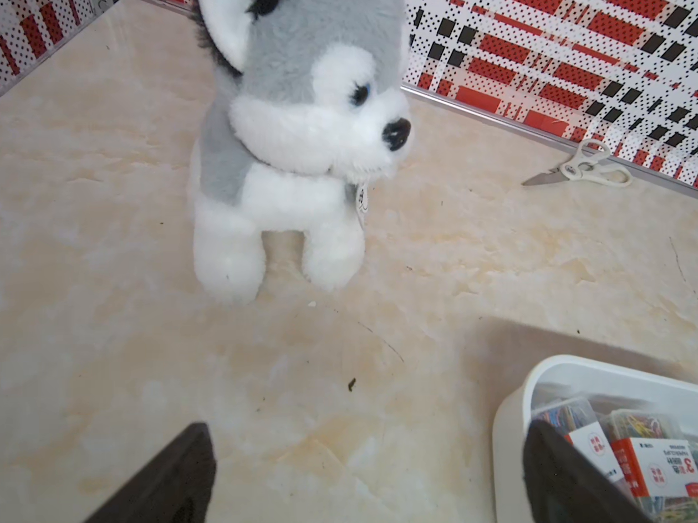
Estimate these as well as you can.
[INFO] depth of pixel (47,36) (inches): 17.3
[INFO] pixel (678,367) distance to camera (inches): 14.5
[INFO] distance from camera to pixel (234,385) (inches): 10.8
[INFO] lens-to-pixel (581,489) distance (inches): 2.9
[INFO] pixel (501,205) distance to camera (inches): 16.8
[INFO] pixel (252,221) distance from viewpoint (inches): 10.0
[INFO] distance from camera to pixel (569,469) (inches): 3.1
